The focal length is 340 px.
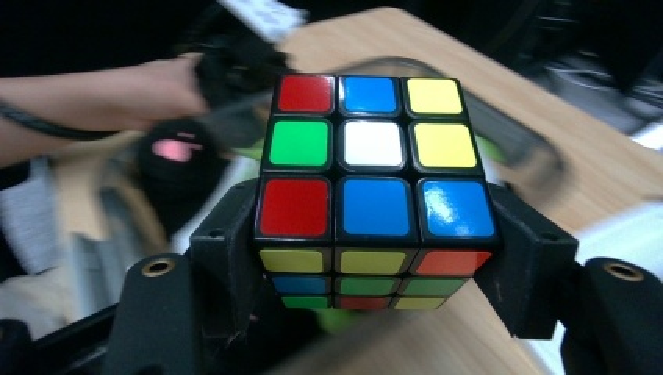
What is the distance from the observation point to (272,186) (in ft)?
0.283

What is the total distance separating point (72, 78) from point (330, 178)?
350mm

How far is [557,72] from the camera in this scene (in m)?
1.733

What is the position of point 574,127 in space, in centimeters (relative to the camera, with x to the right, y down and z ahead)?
(30.7, -7.5, 42.6)

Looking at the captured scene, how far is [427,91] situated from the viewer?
11.0 cm

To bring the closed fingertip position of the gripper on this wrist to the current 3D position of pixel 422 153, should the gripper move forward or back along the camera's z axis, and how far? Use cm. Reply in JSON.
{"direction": "back", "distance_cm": 2.0}

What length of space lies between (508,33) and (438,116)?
5.074 ft

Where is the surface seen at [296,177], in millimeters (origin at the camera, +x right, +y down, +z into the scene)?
(-9, -3, 87)

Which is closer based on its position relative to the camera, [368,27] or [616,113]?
[368,27]

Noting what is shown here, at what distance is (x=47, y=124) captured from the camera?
320 mm

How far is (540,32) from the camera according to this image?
1.508 metres

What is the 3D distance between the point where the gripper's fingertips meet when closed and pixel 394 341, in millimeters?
177

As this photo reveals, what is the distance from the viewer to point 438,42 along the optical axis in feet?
1.863

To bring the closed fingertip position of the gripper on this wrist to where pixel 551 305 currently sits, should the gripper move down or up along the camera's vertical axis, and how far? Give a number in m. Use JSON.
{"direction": "down", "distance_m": 0.018}

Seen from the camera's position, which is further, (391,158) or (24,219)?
(24,219)

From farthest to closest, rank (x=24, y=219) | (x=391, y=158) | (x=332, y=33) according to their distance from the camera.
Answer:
(x=24, y=219) > (x=332, y=33) > (x=391, y=158)

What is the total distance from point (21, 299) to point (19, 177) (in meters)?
0.131

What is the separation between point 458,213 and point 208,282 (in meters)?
0.059

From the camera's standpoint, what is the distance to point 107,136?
0.360 meters

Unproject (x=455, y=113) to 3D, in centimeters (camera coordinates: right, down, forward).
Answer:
(3.8, -2.2, 10.3)

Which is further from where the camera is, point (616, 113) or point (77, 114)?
point (616, 113)

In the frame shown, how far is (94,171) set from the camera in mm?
358

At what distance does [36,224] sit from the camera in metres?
1.027

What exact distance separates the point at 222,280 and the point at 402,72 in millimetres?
238

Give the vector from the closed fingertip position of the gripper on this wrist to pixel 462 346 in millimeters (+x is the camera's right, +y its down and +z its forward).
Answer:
(87, 110, 135)

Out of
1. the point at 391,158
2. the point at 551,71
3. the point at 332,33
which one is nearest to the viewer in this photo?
the point at 391,158

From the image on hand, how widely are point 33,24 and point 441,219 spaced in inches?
27.99
